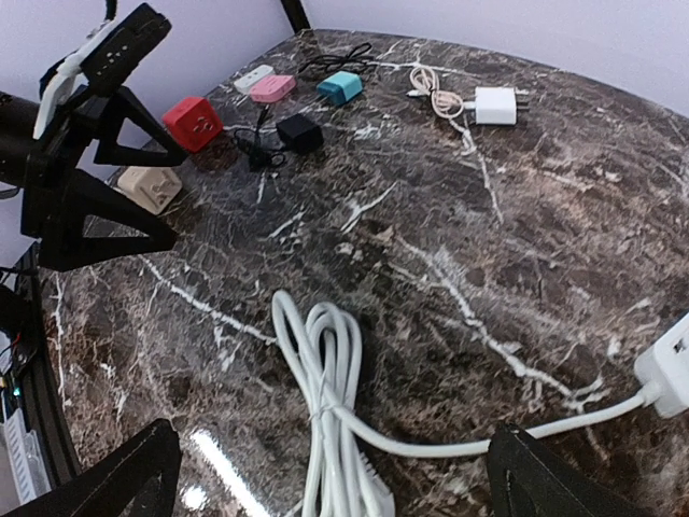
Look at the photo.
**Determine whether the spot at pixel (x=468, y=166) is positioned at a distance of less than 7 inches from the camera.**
No.

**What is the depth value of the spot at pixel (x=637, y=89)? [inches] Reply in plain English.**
The spot at pixel (x=637, y=89) appears at a camera distance of 12.3 inches.

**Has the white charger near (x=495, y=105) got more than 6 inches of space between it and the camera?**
Yes.

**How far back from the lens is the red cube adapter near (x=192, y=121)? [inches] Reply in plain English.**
Looking through the camera, the red cube adapter near (x=192, y=121) is about 18.4 inches away.

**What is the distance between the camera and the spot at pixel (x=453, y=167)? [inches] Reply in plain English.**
The spot at pixel (x=453, y=167) has a depth from the camera of 12.9 inches.

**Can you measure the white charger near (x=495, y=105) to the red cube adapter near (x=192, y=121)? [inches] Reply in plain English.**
In the real scene, the white charger near (x=495, y=105) and the red cube adapter near (x=192, y=121) are separated by 15.3 inches, point to point.

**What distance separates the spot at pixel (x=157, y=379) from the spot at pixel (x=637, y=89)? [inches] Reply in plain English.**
The distance from the spot at pixel (x=157, y=379) to the spot at pixel (x=637, y=89) is 24.3 inches.

